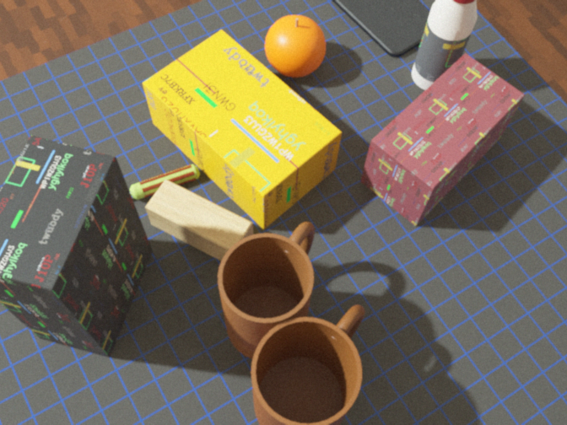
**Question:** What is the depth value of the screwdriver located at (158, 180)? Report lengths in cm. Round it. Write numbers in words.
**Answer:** fifty-nine centimetres

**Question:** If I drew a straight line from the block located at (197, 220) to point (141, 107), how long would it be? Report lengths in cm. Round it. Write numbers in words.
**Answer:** sixteen centimetres

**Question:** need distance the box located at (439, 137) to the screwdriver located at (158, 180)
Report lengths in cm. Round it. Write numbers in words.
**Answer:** twenty-six centimetres

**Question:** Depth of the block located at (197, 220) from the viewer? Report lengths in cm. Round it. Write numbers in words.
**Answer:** fifty-five centimetres

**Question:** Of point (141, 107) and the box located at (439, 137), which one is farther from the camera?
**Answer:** point (141, 107)

